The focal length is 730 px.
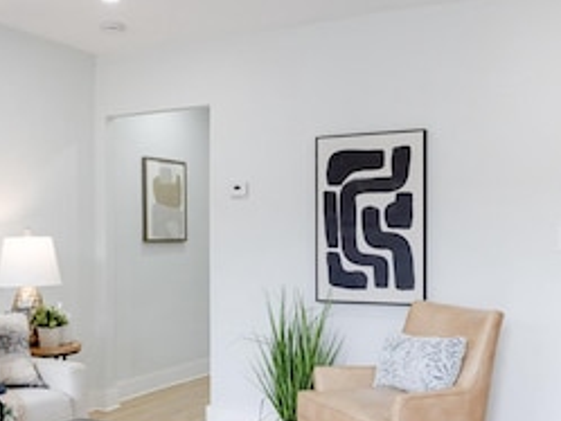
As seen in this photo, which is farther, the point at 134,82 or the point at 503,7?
the point at 134,82

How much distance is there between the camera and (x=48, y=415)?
3417 millimetres

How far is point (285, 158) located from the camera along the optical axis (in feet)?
14.9

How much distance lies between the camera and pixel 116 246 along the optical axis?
5299 millimetres

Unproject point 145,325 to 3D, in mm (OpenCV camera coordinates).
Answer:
(-1049, 896, 5584)

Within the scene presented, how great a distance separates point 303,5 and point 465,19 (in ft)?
2.93

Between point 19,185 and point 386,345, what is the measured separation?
2500 millimetres

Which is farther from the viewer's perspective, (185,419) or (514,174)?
(185,419)

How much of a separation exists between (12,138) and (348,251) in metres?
2.20

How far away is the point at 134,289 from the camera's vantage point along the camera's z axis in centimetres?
548

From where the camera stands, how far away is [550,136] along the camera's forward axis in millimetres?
3841

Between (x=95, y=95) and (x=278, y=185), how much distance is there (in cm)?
161

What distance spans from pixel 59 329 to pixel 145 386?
1300 mm

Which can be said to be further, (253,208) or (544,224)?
(253,208)

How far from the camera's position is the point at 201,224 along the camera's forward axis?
6.26 meters

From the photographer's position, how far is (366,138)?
4.24m

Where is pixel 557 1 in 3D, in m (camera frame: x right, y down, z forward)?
(1.42, -1.07, 3.83)

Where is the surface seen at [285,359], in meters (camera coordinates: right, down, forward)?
(0.02, 0.84, 4.07)

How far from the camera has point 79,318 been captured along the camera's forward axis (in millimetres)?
4987

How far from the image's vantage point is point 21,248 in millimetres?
4166

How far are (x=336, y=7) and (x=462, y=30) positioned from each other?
708 millimetres
